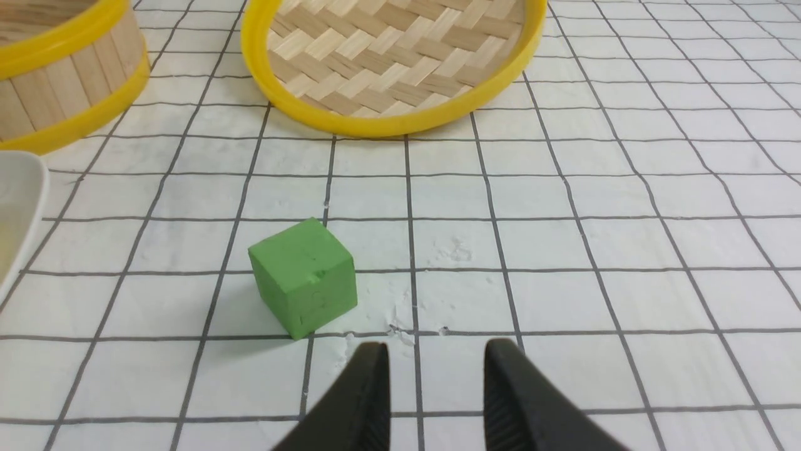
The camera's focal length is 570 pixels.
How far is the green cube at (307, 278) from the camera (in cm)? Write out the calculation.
Real size ≈ 4.7 cm
Endpoints: (280, 232), (332, 319)
Size in pixels = √((332 - 280)² + (319 - 232)²) = 101 px
Depth = focal length · real size / size in pixels = 570 · 4.7 / 101 = 26.5 cm
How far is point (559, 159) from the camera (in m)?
0.370
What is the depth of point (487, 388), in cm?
11.0
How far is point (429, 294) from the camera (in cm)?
28.2
